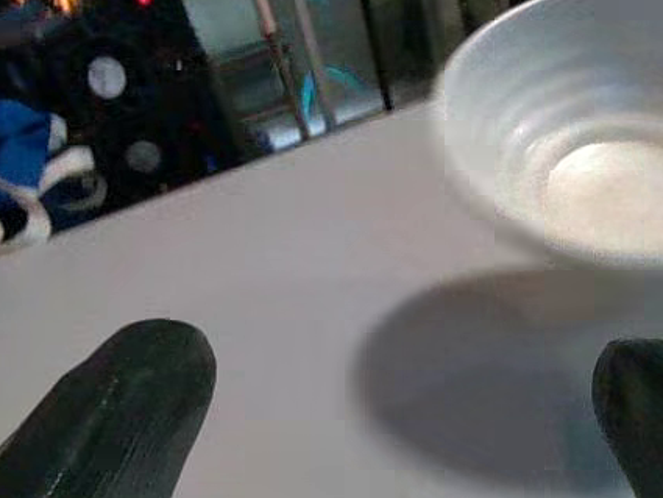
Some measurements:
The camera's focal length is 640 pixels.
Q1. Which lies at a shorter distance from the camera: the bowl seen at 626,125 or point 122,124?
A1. The bowl seen at 626,125 is closer to the camera.

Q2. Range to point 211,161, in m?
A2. Depth: 0.950 metres.

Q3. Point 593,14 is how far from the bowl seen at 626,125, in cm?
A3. Around 5.5 centimetres.

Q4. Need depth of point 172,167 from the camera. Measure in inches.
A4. Estimated at 36.4 inches.

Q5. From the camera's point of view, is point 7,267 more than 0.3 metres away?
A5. yes

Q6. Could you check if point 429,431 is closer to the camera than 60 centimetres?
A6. yes

